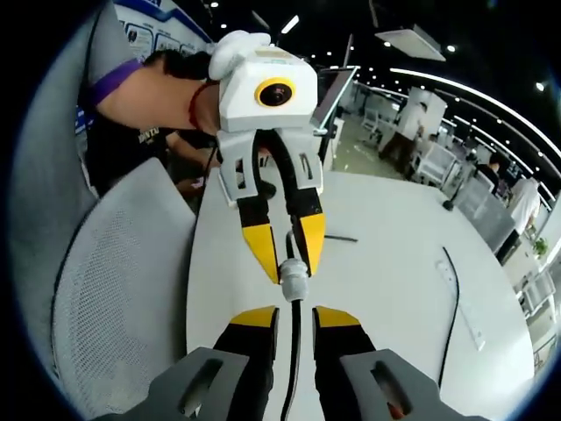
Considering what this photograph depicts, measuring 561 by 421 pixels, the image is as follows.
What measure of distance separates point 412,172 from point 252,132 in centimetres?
333.6

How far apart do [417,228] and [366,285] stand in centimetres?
32.6

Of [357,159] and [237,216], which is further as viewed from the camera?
[357,159]

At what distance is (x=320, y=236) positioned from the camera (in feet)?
0.486

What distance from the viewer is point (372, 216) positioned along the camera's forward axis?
19.22 inches

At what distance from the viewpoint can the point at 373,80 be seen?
3793 mm

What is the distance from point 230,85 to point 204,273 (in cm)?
28.0

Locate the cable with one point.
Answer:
[293, 351]

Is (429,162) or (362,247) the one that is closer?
(362,247)

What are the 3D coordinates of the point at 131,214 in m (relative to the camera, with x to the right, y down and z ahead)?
(-0.233, -0.006, 0.204)

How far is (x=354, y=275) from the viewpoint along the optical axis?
32.9 centimetres

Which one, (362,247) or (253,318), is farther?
(362,247)

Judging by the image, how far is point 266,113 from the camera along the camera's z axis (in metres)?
0.120

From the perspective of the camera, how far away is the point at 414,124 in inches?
97.62

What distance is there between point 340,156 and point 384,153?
3.667 ft

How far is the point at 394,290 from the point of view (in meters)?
0.310

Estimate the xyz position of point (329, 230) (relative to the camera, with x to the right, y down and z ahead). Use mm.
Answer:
(92, 27, 415)

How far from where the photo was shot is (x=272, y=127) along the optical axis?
13.8cm
